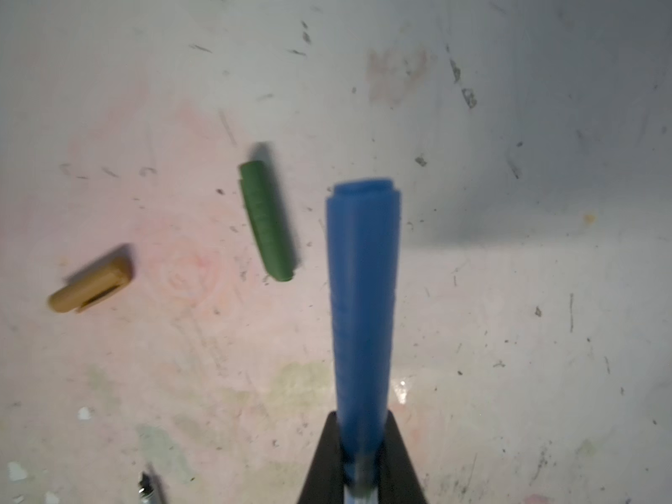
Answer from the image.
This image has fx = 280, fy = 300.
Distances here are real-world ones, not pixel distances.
1. Measure point (x=71, y=334) to point (x=173, y=117), straight line.
roughly 6.2 inches
2. From where this photo was taken, how far away is point (x=173, y=117)?
6.4 inches.
3. What's the extra depth of point (x=70, y=389) beyond point (x=69, y=33)?
Depth difference is 1.8 inches.
4. Now find how far point (x=131, y=213) is from point (x=70, y=389).
Close to 5.4 inches.
5. How far would I have to move to get from point (x=532, y=313) to point (x=229, y=441) in a straight line?
I get 7.8 inches.
6. Work out how far point (x=71, y=334) is from the camera's viewpoint.
Close to 8.1 inches.
7. Tell me how far into the scene point (x=131, y=213) sits, measured from the camera.
7.0 inches from the camera.
